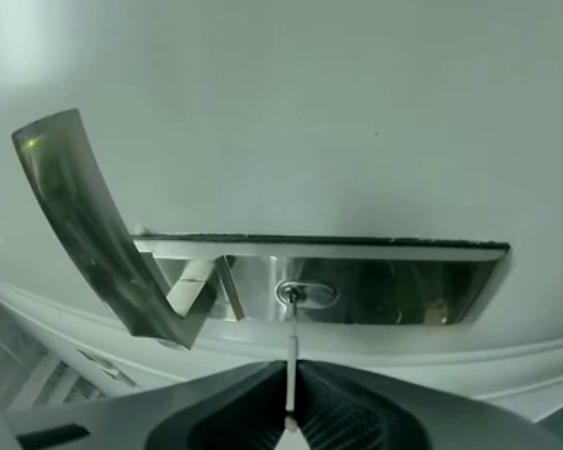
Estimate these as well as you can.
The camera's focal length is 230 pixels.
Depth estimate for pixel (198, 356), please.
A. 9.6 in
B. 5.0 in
A

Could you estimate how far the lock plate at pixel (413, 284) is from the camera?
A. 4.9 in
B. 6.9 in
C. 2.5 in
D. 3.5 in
A

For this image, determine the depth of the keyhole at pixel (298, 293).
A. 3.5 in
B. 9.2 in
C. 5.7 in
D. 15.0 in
C

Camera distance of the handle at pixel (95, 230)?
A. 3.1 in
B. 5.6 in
A

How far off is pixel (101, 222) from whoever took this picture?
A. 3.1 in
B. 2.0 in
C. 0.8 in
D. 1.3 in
A

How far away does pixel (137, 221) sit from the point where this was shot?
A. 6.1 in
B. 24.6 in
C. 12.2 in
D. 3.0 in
A

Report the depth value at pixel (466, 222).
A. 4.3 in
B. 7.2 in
A

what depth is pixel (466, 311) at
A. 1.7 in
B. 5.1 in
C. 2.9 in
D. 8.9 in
B

